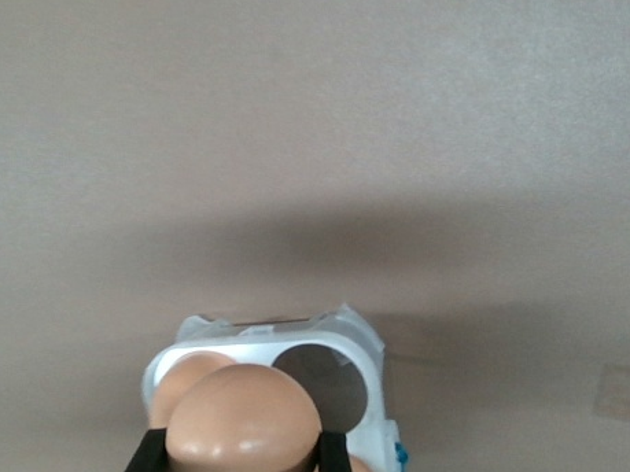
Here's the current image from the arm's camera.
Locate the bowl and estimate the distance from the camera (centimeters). There isn't a bowl in this view.
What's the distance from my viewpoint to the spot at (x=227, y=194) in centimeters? Roughly 24.0cm.
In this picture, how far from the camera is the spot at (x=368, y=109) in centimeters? The spot at (x=368, y=109) sits about 22.3cm away.
